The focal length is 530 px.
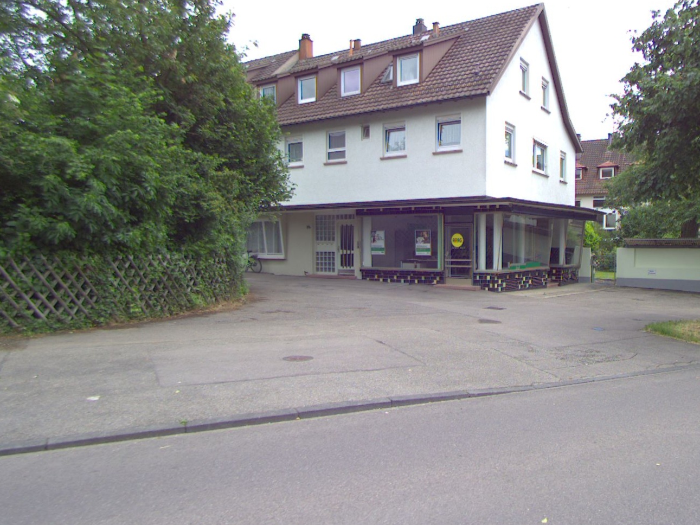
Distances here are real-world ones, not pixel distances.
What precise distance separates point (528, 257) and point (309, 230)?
29.7 feet

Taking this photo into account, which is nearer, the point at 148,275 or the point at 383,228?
the point at 148,275

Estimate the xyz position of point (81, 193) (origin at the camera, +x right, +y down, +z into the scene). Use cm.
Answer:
(-407, -101, 868)

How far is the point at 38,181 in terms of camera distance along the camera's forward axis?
8.46 metres

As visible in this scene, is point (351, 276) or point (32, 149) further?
point (351, 276)

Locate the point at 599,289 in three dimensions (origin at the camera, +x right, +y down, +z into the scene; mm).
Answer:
(8570, 907, 17498)

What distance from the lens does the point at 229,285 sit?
44.0ft

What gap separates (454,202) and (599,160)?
3435 centimetres

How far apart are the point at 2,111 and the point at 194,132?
4.83 metres

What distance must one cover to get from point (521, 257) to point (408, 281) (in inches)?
209

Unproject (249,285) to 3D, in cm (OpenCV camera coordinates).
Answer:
(-305, 68, 1690)

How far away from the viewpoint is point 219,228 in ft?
42.5

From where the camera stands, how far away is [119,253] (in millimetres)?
10248

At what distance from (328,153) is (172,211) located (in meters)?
10.9

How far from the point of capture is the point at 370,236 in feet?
65.5

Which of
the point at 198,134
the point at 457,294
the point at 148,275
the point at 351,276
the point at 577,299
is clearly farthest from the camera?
the point at 351,276

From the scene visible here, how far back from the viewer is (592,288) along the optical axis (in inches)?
716

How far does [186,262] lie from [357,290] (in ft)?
18.8

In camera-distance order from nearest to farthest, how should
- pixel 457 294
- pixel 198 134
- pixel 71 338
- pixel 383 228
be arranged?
pixel 71 338 → pixel 198 134 → pixel 457 294 → pixel 383 228

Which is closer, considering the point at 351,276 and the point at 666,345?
the point at 666,345

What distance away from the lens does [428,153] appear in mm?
18449

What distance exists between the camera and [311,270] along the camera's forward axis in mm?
21529

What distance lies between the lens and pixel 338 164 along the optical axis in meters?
20.9
